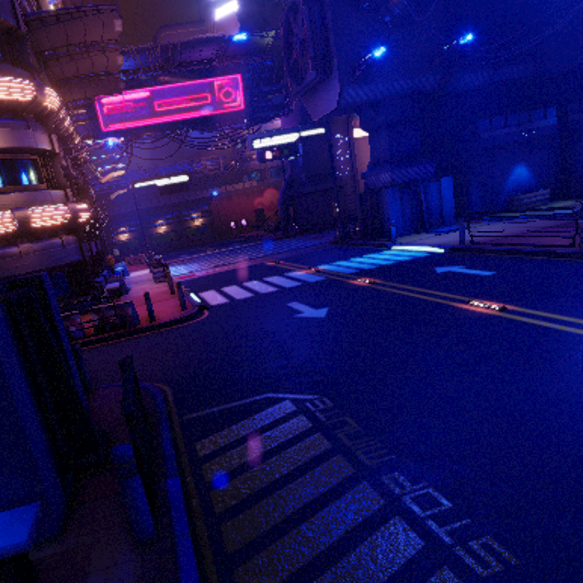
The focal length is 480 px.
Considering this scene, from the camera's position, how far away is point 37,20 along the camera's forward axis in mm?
21482

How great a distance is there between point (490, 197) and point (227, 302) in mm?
18663

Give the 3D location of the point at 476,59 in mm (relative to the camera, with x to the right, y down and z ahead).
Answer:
(9780, -12275, 28829)

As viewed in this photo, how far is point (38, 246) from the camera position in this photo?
1921 centimetres

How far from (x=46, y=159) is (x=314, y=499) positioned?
2066cm

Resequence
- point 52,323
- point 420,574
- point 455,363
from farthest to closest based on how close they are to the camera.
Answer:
1. point 455,363
2. point 52,323
3. point 420,574

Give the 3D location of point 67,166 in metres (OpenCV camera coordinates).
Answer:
(-12.12, -6.57, 25.80)

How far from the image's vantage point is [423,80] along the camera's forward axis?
27509 millimetres

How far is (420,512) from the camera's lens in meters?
4.84

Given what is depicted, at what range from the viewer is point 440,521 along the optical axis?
4674mm

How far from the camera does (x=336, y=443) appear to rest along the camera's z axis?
6509mm

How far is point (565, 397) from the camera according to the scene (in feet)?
22.5

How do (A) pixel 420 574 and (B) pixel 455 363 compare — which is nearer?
(A) pixel 420 574

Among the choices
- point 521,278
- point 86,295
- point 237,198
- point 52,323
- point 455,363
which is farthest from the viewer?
point 237,198

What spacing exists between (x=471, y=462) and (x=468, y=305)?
7.25 m

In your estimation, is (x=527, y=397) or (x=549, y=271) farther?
(x=549, y=271)

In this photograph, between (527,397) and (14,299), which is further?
(527,397)

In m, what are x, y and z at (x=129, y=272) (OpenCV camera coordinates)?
(-13.44, -1.41, 38.96)

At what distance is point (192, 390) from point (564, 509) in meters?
6.68

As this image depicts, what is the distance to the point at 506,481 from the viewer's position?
5.19m

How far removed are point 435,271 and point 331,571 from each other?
47.4ft

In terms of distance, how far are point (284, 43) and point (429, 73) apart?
8.16 meters

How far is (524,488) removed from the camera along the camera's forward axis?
5.02 meters
